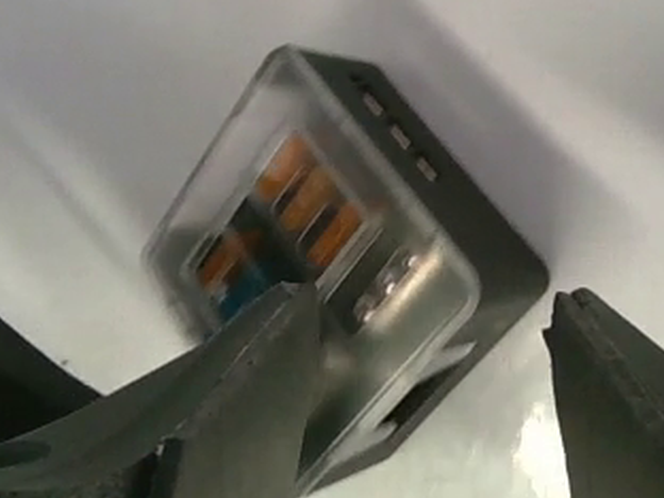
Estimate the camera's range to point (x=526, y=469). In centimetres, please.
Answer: approx. 21.3 cm
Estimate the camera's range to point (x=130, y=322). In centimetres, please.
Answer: approx. 33.0 cm
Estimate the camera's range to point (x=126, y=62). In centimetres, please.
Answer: approx. 32.3 cm
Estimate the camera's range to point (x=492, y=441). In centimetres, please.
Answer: approx. 22.0 cm
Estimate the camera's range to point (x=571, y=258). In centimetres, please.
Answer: approx. 20.0 cm
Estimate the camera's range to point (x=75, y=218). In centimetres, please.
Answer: approx. 35.4 cm
